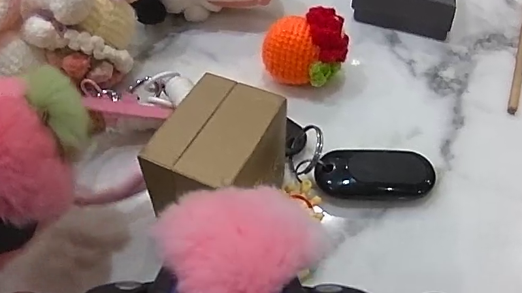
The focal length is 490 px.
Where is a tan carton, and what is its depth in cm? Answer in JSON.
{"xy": [214, 139], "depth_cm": 20.4}
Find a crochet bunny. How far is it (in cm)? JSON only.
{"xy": [41, 35], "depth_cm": 26.1}
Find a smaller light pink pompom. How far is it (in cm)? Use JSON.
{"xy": [230, 251], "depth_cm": 11.3}
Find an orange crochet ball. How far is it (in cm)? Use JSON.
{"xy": [299, 46], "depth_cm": 27.9}
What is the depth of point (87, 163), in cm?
27.7
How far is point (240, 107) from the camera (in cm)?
21.6
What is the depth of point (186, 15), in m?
0.353
